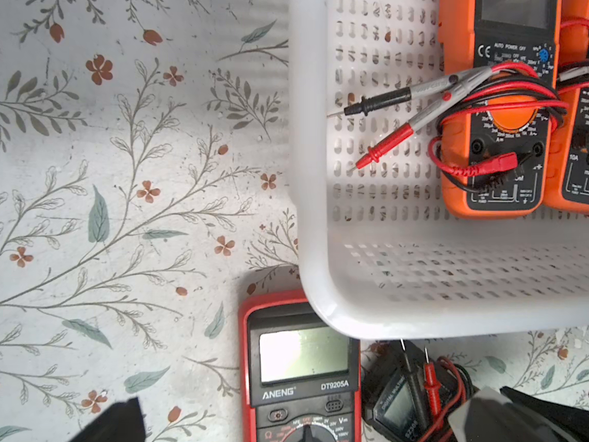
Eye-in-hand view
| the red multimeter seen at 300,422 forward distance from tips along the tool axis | 3.7 inches |
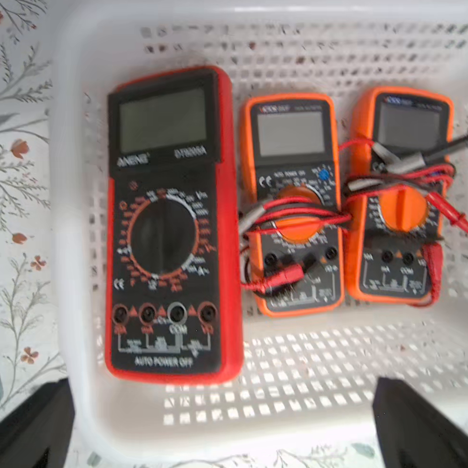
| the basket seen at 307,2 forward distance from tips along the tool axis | 7.0 inches |
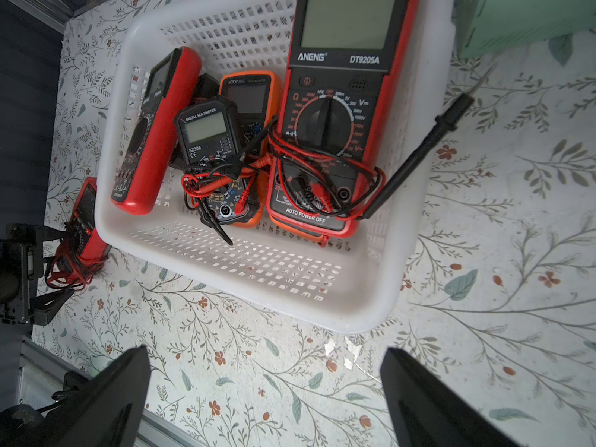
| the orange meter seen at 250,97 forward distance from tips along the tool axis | 10.7 inches |
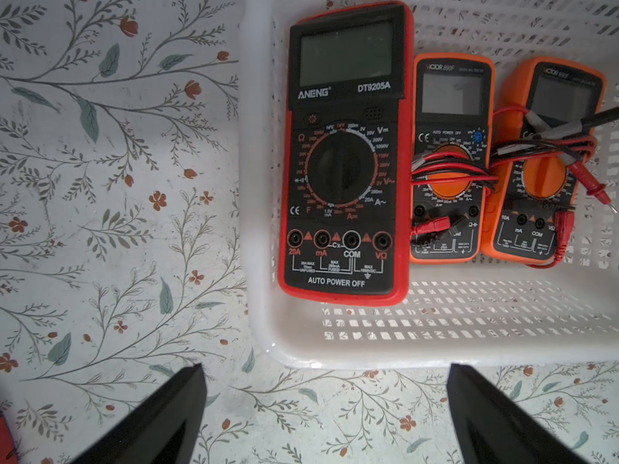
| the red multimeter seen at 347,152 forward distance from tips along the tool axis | 4.3 inches |
